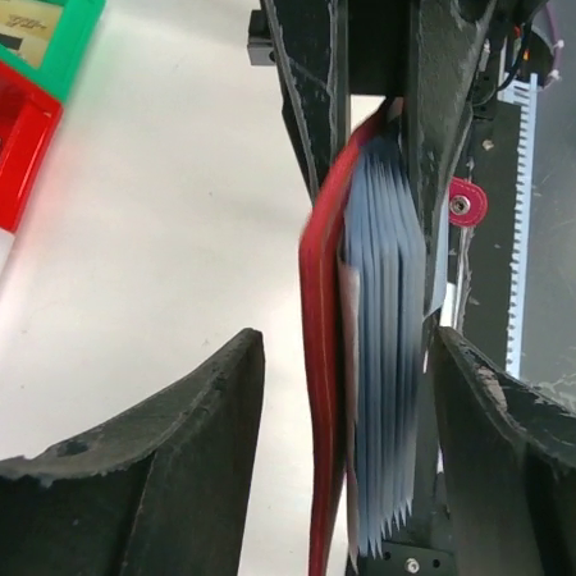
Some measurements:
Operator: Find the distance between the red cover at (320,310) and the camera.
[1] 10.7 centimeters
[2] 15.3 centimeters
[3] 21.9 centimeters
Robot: 1
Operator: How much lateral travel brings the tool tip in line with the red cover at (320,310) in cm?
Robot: left 0.5 centimeters
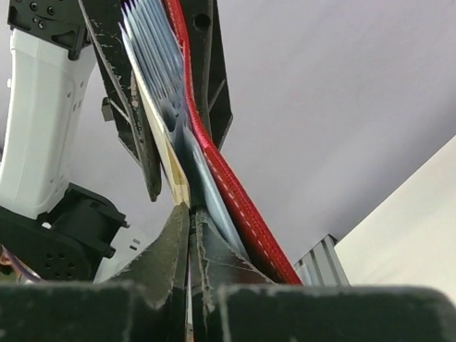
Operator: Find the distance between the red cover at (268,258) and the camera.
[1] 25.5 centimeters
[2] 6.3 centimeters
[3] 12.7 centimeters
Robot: 3
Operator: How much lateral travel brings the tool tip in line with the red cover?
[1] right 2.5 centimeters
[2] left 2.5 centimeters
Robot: 1
